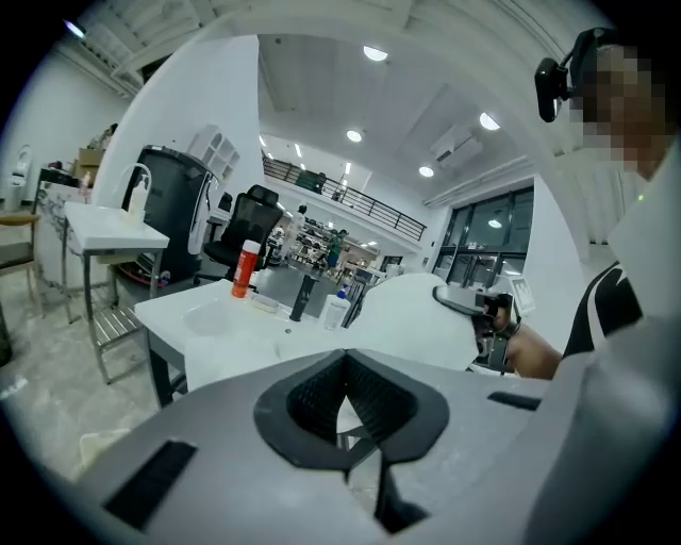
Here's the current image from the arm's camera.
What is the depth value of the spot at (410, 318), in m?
About 0.2 m.
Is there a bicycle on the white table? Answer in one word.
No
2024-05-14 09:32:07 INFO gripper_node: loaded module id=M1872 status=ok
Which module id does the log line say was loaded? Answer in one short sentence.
The log line says module M1872 was loaded.
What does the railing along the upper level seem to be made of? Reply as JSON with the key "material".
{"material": "metal"}
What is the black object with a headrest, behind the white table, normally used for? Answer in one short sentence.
It is an office chair, normally used for sitting at a desk.
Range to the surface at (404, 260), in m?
7.2 m or so.
